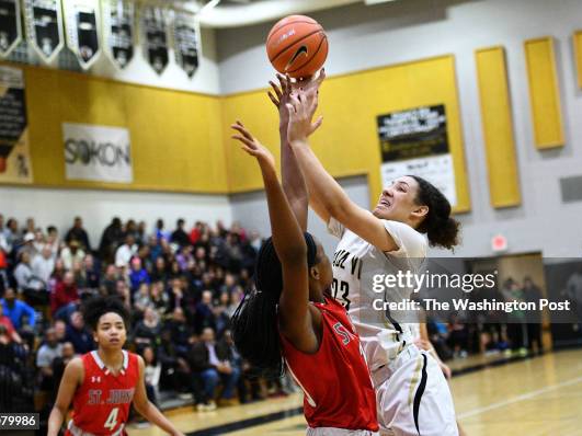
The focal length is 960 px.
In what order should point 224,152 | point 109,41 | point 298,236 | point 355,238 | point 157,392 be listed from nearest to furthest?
point 298,236 < point 355,238 < point 157,392 < point 109,41 < point 224,152

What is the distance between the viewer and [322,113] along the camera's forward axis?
77.4 ft

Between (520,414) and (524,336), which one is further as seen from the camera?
(524,336)

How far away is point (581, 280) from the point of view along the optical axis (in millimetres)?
7469

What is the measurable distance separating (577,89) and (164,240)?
10.0 m

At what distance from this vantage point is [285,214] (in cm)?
293

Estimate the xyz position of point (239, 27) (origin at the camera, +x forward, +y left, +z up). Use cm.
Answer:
(2472, 133, 491)

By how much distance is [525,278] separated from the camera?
1035 centimetres

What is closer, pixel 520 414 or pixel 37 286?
pixel 520 414

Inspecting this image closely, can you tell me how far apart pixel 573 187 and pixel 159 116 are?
978 cm

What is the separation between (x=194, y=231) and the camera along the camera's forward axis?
2118cm

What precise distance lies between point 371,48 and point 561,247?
6643 millimetres

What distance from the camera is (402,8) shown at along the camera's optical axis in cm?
2324

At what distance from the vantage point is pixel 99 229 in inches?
816

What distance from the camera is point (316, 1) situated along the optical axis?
2311 centimetres

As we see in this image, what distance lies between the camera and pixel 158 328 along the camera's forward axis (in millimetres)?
14666

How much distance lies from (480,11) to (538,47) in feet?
5.46

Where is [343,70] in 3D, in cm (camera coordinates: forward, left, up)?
(2372, -130, 366)

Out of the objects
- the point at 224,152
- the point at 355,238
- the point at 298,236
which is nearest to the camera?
the point at 298,236

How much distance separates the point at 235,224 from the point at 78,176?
3885mm

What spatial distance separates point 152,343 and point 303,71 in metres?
10.5

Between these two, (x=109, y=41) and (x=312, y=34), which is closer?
(x=312, y=34)

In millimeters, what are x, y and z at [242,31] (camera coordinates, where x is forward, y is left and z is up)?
(24637, 1241, 4809)
